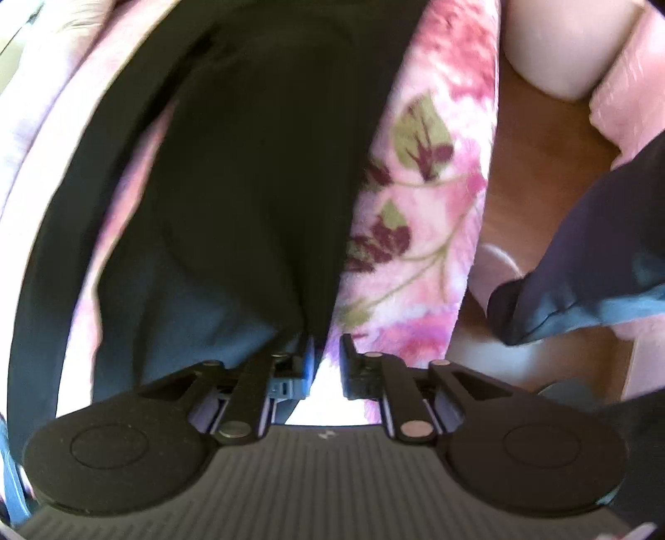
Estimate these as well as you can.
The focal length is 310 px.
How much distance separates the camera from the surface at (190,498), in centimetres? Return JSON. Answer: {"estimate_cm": 4.0}
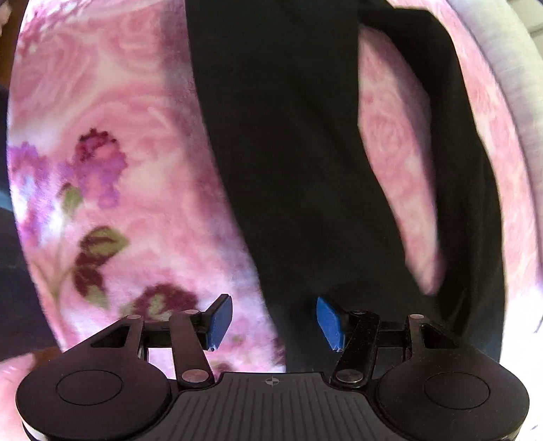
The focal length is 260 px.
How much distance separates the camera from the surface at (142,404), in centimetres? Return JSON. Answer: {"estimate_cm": 4.1}
